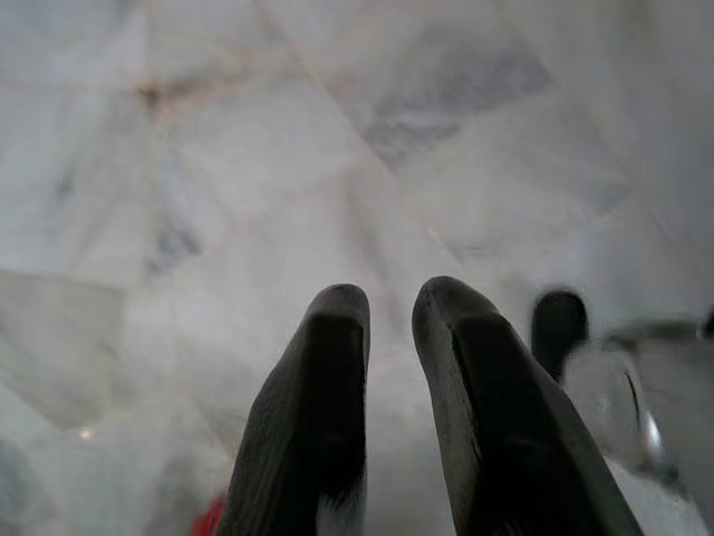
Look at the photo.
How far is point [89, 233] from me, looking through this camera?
about 80.3 centimetres
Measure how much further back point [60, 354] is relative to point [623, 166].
about 21.5 centimetres
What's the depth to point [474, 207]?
about 64.5 centimetres
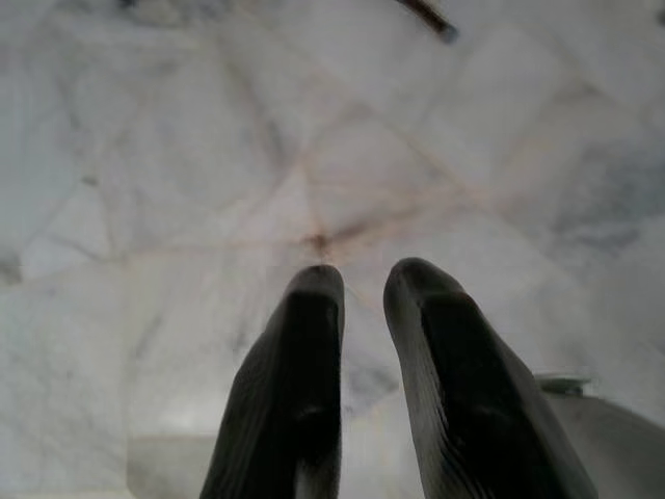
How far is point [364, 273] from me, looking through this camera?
about 71.9 centimetres
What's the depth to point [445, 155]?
about 78.2 centimetres
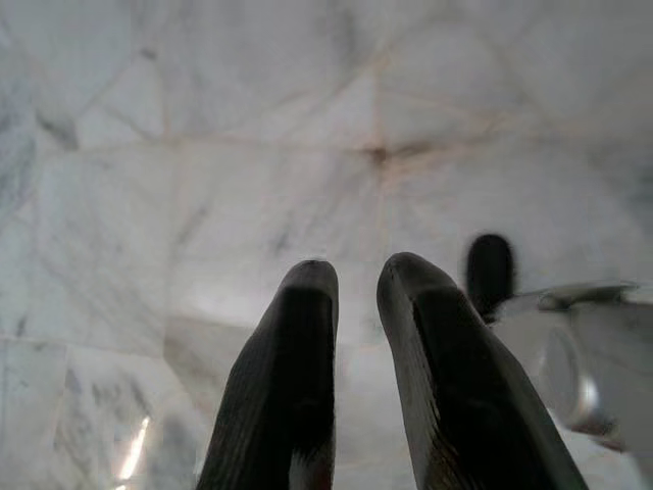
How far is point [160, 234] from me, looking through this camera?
about 81.1 centimetres
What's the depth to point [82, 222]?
about 85.8 centimetres
